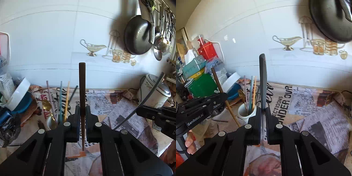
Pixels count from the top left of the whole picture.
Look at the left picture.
How far away does the black wok at 138,39 sit from the point where this was shot, in m? Use a full sentence.
Answer:
In this image, the depth of the black wok at 138,39 is roughly 0.292 m.
How far away does point 63,31 sit from the point where this was shot, in m? Use a full sentence.
Answer:
In this image, the depth of point 63,31 is roughly 0.289 m.
How far away does the brown wooden chopstick at 82,86 sit from the point where this was shot, in m? Use a full sentence.
Answer:
In this image, the depth of the brown wooden chopstick at 82,86 is roughly 0.093 m.
How far away does point 119,36 sit from the point where this was shot, in m? Use a full sentence.
Answer:
In this image, the depth of point 119,36 is roughly 0.342 m.
How far away does point 138,131 sit from the point where this was shot, in m? Use a full sentence.
Answer:
In this image, the depth of point 138,131 is roughly 0.371 m.
